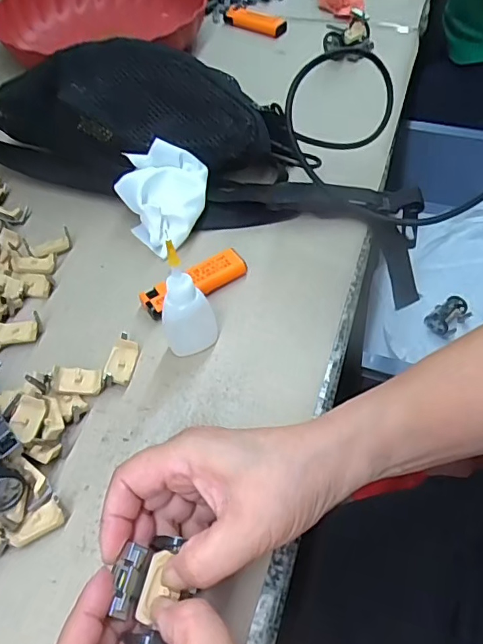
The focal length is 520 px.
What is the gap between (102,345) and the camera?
14.49 inches

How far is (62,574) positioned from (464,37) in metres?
0.888

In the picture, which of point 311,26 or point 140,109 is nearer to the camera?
point 140,109

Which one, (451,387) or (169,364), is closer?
(451,387)

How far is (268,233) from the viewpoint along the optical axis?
16.59 inches

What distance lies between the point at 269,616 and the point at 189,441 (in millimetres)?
102

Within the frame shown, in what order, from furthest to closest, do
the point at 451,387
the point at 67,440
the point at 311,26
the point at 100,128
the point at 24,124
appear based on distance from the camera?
the point at 311,26 → the point at 24,124 → the point at 100,128 → the point at 67,440 → the point at 451,387

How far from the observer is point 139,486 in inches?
9.68

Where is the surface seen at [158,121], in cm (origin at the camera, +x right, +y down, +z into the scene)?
(-6.7, -16.2, 42.3)

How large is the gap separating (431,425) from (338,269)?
6.37 inches

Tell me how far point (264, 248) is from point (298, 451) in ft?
0.689

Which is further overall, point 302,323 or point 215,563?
point 302,323

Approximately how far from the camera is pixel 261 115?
1.406ft

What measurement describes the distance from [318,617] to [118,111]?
1.367 ft

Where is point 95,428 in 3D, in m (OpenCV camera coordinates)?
(-0.093, 0.068, 0.327)

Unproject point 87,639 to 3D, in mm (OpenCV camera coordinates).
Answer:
(-63, 130, 209)

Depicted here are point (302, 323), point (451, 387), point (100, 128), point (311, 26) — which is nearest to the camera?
point (451, 387)

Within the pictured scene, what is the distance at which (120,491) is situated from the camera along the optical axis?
0.809 ft

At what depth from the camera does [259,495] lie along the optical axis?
229 mm

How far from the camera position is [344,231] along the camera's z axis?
0.421 metres

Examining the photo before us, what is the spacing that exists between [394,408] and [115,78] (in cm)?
34.0

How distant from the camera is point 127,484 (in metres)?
0.246

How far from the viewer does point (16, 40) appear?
0.631m
